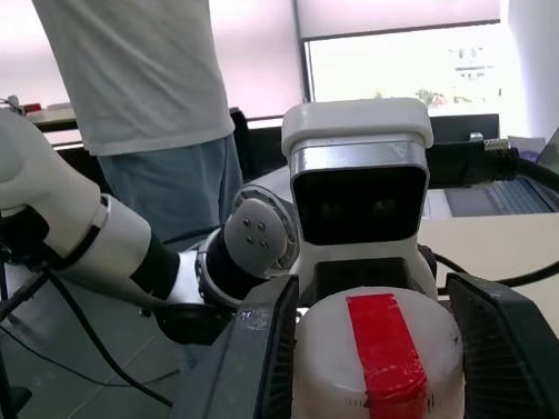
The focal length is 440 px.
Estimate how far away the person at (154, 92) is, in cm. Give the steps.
True span ≈ 32.8 cm
Edges: (77, 116), (220, 73)
Span in pixels = √((220 − 77)² + (116 − 73)²) = 149 px
Distance from the camera = focal length × true span / span in pixels = 440 × 32.8 / 149 = 96.9 cm
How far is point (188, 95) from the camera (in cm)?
96.8
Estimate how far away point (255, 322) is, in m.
0.076
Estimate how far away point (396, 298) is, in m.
0.099
